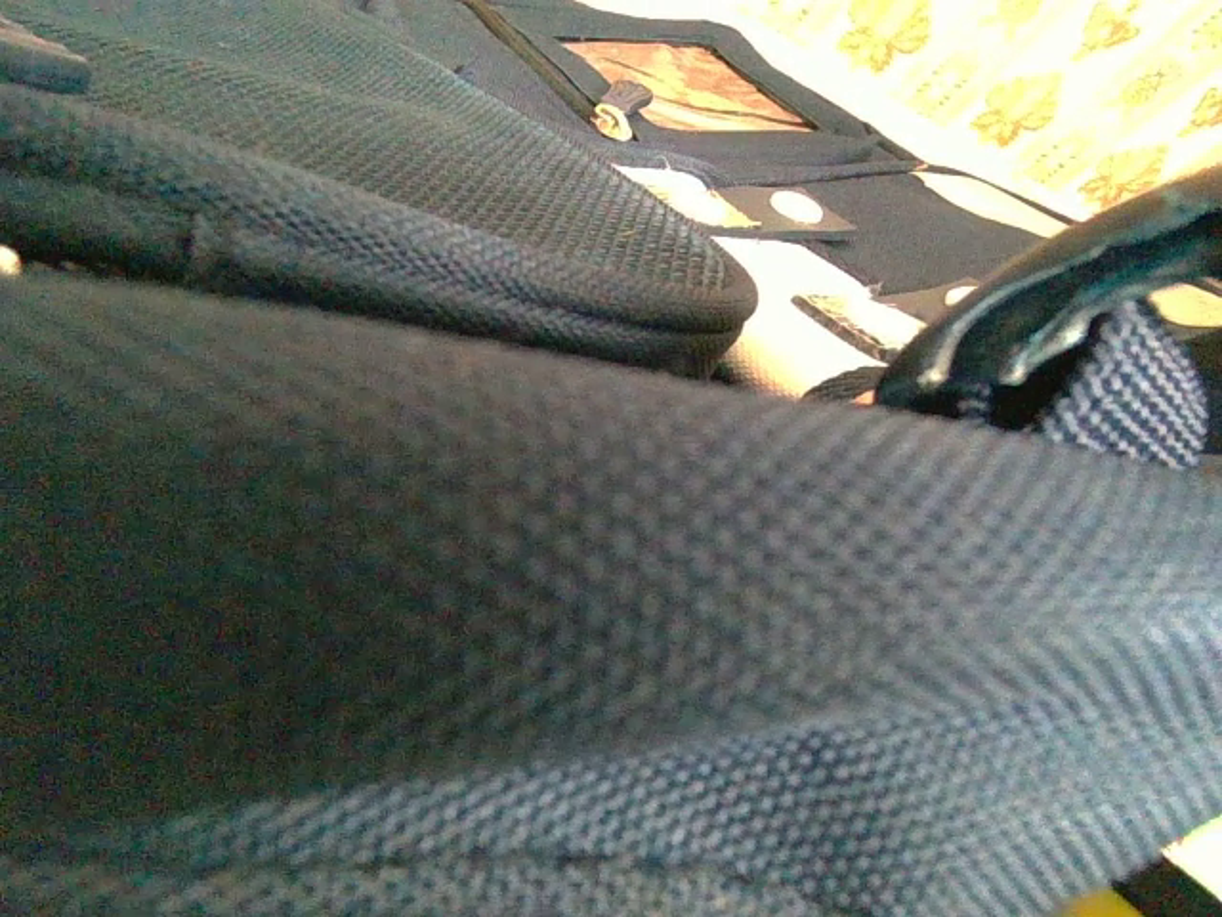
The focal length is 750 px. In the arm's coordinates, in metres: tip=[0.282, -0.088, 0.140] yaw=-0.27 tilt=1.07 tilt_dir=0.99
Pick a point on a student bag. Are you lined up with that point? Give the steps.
Student bag: pixel (573, 574)
Going straight down, the gripper lands at: (631, 731)
Offset right in the picture ≈ -0.029 m
Offset up in the picture ≈ 0.000 m
Picture right, in the arm's axes = (cos(yaw), sin(yaw)) = (cos(-0.27), sin(-0.27)) = (0.964, -0.267)
Picture up, in the arm's axes = (-sin(yaw), cos(yaw)) = (0.267, 0.964)
Move = offset right * picture right + offset up * picture up = -0.029 * (0.964, -0.267) + 0.000 * (0.267, 0.964) = (-0.028, 0.008) m
Goal = tip + move = (0.282, -0.088) + (-0.028, 0.008) = (0.254, -0.080) m
Length of the move = sqrt((-0.028)^2 + 0.008^2) = 0.029 m
Lined up (within 0.02 m)? 0.029 >= 0.02, so no
